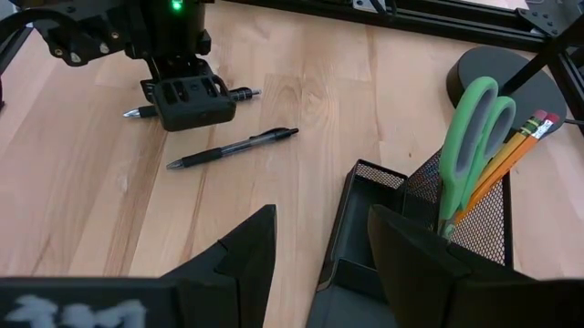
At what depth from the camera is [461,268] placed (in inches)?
2.39

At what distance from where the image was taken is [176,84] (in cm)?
21.8

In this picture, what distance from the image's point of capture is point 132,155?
0.292 metres

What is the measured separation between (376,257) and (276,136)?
23.7 cm

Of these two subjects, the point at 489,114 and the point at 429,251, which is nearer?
the point at 429,251

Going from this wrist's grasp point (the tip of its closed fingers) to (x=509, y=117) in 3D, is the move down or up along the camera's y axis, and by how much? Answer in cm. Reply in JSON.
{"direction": "up", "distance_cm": 5.2}

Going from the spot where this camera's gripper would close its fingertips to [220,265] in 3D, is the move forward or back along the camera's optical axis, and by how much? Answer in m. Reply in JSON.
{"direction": "back", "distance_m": 0.047}

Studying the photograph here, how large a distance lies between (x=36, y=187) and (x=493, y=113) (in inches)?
14.80

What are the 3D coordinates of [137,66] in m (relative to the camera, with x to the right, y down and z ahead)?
(-0.183, -0.116, 0.344)

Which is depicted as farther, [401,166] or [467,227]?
[401,166]

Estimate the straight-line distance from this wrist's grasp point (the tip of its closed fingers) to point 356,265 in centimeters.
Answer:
15.1

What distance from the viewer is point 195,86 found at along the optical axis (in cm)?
22.0

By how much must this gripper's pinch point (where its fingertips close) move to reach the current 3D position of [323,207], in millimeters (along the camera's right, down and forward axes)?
(20, 24, 189)

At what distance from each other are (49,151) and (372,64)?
38.7cm

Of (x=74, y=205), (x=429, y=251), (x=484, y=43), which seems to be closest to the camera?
(x=429, y=251)

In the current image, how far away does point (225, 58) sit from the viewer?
0.369 m

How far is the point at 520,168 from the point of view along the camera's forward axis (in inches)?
14.15

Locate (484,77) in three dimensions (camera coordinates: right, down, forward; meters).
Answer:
(0.121, -0.055, 0.184)

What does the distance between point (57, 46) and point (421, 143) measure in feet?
1.156

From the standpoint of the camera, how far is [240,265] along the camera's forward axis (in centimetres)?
6.2

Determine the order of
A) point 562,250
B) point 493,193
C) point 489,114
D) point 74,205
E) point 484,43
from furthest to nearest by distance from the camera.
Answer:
point 484,43, point 562,250, point 74,205, point 493,193, point 489,114

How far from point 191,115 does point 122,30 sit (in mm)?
76

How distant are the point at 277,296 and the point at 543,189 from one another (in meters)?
0.336

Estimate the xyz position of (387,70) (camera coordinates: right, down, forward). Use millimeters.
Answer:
(129, -130, 404)

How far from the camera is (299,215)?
290 millimetres

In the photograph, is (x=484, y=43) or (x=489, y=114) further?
(x=484, y=43)

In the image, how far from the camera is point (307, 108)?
35.3cm
